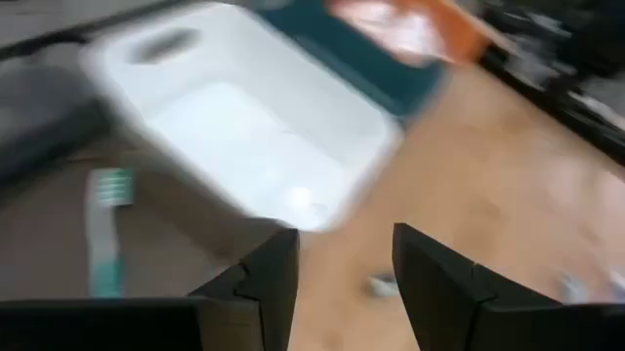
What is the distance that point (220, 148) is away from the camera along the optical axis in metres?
0.29

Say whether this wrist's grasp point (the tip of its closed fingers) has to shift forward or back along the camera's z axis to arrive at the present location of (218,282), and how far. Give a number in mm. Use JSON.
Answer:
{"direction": "back", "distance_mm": 44}

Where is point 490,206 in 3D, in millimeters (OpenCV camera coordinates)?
(206, 32, 369)

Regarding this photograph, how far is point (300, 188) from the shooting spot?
0.975ft

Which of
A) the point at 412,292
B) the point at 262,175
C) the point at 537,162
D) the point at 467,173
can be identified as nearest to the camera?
the point at 412,292

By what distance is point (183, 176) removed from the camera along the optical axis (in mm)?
219

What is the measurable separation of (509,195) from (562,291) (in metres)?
0.12

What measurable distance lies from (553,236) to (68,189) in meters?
0.49

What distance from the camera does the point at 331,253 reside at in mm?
274

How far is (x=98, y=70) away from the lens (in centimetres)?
20.3

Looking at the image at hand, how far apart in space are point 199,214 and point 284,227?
0.09 m

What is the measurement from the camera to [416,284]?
0.09 metres

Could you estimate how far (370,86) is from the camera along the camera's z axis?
1.327 ft

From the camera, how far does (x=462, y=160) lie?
0.40 m

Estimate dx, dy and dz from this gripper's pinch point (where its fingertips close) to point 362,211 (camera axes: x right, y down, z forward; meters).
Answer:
(0.036, 0.012, 0.198)

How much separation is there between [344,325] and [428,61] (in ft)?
0.94

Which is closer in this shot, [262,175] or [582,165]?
[262,175]

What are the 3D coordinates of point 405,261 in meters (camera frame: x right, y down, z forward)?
(0.026, 0.024, 0.092)

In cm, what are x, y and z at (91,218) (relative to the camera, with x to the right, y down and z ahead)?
(-16.3, 2.9, 22.9)

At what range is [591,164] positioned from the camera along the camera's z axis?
0.49m

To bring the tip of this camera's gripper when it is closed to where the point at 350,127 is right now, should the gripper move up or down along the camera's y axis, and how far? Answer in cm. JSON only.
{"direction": "up", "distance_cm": 6.6}

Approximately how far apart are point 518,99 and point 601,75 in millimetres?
116

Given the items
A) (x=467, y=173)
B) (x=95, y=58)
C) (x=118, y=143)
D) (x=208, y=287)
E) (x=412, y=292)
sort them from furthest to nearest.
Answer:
1. (x=467, y=173)
2. (x=118, y=143)
3. (x=95, y=58)
4. (x=412, y=292)
5. (x=208, y=287)

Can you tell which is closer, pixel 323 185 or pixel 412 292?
pixel 412 292

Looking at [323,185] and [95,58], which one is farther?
[323,185]

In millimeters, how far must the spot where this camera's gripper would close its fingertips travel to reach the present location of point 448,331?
47

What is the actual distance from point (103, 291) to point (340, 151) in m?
0.22
